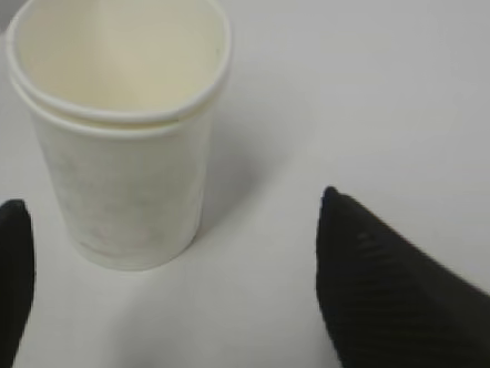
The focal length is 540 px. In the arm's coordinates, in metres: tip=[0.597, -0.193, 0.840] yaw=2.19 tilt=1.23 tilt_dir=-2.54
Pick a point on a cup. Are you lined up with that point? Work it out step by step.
Cup: pixel (118, 49)
Going straight down, the gripper lands at: (162, 363)
Error right in the picture ≈ -0.019 m
Error up in the picture ≈ 0.094 m
Picture right, in the arm's axes = (cos(yaw), sin(yaw)) = (cos(2.19), sin(2.19)) = (-0.580, 0.814)
Picture up, in the arm's axes = (-sin(yaw), cos(yaw)) = (-0.814, -0.580)
Move = error right × picture right + error up × picture up = -0.019 × (-0.580, 0.814) + 0.094 × (-0.814, -0.580) = (-0.065, -0.070) m
Target = tip + move = (0.597, -0.193) + (-0.065, -0.070) = (0.532, -0.263) m
Distance to move = √((-0.065)² + (-0.070)²) = 0.096 m
Lined up (within 0.02 m)? 0.096 ≥ 0.02, so no
